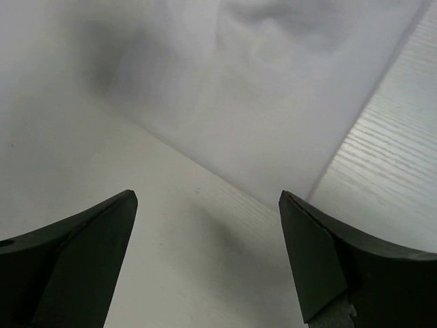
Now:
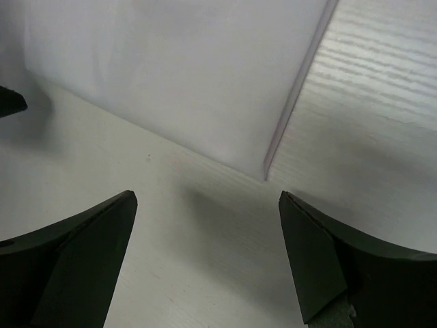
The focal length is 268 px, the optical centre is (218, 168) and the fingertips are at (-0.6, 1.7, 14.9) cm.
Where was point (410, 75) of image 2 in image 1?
[410, 164]
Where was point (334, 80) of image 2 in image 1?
[357, 158]
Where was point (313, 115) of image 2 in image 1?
[339, 180]
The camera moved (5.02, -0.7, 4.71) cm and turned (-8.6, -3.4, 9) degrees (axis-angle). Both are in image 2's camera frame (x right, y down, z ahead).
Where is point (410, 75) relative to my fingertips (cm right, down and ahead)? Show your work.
In image 1: (410, 164)
Lens distortion: small, but the parallax is too slight for a reliable depth
Estimated depth ≈ 13.2 cm
Right of the camera = (x - centre x) × depth / focal length = (410 - 218) × 13.2 / 268 = 9.5 cm
Down from the camera = (y - centre y) × depth / focal length = (75 - 168) × 13.2 / 268 = -4.6 cm
Offset = (right, down, depth) - fingertips = (9.5, -4.6, 13.2) - (-0.6, 1.7, 14.9) = (10.1, -6.3, -1.7) cm
Between the fingers? no
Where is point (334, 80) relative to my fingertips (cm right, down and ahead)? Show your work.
In image 1: (357, 158)
Lens distortion: small
Corrected for the turn = (357, 158) rotated by (8.6, 3.4, -9) degrees = (375, 92)
Disparity in x = 375 - 334 = 41 px
Pixels from centre = 375 - 218 = 157 px
Depth = (focal length × move right - pixels from centre × move ahead) / disparity = (268 × 5.02 - 157 × 4.71) / 41 = (1345.36 - 739.47) / 41 = 605.89 / 41 = 14.8 cm
Right of the camera = (x - centre x) × depth / focal length = (334 - 218) × 14.8 / 268 = 6.4 cm
Down from the camera = (y - centre y) × depth / focal length = (80 - 168) × 14.8 / 268 = -4.9 cm
Offset = (right, down, depth) - fingertips = (6.4, -4.9, 14.8) - (-0.6, 1.7, 14.9) = (7.0, -6.6, -0.1) cm
Between the fingers? no
